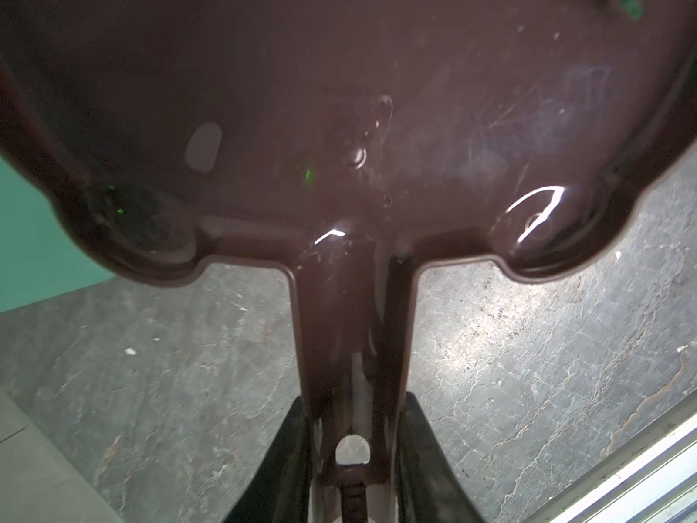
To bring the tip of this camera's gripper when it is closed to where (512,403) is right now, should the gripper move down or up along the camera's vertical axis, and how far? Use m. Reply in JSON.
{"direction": "down", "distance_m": 0.073}

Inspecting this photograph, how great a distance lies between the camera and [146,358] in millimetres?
313

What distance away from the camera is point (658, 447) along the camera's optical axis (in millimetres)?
257

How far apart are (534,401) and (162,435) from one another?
0.375 m

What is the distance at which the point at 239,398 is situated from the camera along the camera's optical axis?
0.305 m

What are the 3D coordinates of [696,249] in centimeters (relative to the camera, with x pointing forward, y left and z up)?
(23.0, -28.3, 0.9)

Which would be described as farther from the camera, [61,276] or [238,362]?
[238,362]

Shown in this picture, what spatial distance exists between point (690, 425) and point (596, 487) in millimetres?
92

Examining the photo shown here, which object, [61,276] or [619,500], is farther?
[619,500]

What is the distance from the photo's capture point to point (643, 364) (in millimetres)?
248

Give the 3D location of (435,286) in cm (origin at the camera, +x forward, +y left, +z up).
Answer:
(26.2, -7.9, -2.0)

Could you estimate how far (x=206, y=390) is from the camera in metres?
0.309

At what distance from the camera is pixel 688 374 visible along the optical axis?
0.802ft

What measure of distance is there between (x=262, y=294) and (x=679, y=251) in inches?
14.16

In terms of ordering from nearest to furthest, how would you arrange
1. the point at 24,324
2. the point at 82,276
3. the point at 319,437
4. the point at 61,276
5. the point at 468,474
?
the point at 319,437 < the point at 61,276 < the point at 82,276 < the point at 468,474 < the point at 24,324

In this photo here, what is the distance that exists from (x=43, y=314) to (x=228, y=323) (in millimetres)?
210

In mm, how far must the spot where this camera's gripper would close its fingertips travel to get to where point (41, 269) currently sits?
243

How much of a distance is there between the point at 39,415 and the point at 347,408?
0.452m

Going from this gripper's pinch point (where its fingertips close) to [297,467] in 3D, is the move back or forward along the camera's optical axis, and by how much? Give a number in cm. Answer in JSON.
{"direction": "back", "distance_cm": 3.4}

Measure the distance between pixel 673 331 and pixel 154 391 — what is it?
19.18 inches

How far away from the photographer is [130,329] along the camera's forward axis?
311 millimetres

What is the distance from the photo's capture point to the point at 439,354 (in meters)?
0.271

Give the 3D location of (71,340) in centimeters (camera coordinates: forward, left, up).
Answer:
(32.3, 29.6, -7.9)

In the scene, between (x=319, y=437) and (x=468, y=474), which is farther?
(x=468, y=474)

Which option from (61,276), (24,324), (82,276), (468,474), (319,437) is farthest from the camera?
(24,324)

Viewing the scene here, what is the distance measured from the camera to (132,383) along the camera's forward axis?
320 mm

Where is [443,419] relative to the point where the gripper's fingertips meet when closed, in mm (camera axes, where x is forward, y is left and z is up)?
(183, -88, -91)
